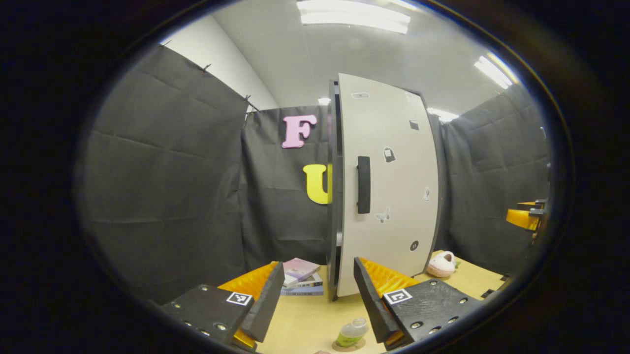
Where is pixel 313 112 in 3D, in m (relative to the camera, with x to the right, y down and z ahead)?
(-0.011, -0.710, 1.355)

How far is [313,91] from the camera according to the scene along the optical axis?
278.5 cm

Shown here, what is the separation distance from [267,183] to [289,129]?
23.00 inches

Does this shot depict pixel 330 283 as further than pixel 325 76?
No

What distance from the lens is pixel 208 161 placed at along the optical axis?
857 mm

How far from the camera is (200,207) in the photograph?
2.457 ft

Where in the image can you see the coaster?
[348,346]

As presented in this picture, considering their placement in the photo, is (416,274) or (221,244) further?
(221,244)

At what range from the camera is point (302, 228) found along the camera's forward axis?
1082mm

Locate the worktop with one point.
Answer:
[305, 319]

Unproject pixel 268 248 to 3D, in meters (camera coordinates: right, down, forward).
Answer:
(-0.353, 0.602, 1.066)

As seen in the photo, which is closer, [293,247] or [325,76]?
[293,247]

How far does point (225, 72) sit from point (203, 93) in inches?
40.55

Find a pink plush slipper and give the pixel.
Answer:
[441, 264]

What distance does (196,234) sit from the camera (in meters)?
0.668

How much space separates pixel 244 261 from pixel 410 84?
11.149ft

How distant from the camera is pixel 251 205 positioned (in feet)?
3.725

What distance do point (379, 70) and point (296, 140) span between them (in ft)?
7.025

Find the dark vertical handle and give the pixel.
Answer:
(363,185)

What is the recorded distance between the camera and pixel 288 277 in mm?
570

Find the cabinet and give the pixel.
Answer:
[384, 187]

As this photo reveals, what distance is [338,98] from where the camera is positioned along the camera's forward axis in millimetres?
514
